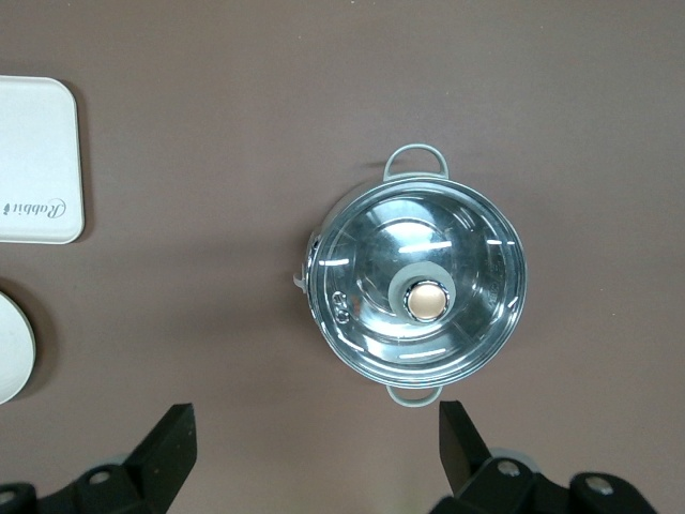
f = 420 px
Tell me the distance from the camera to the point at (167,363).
It's 24.5 inches away.
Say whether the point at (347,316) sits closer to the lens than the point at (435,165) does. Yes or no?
yes
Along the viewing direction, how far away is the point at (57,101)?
The depth is 21.6 inches.
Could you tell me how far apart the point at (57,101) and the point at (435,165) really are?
I get 20.3 inches.
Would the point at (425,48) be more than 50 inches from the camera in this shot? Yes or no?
no
